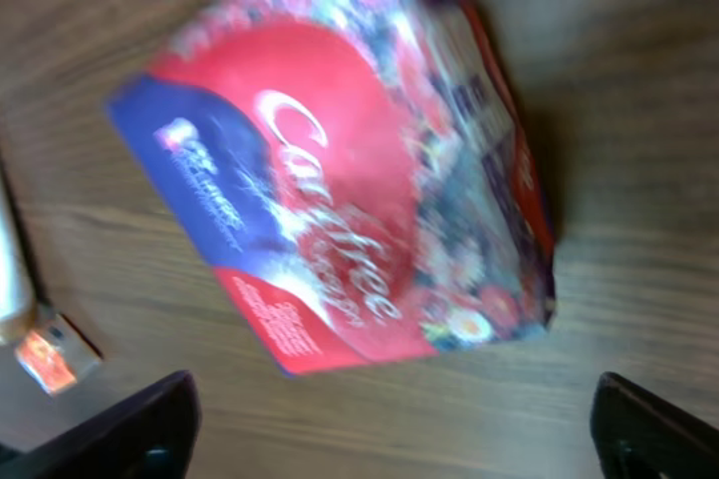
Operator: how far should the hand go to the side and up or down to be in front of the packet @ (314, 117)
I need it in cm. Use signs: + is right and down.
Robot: -2.1, -5.3
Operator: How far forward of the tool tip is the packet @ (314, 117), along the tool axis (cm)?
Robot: 4.4
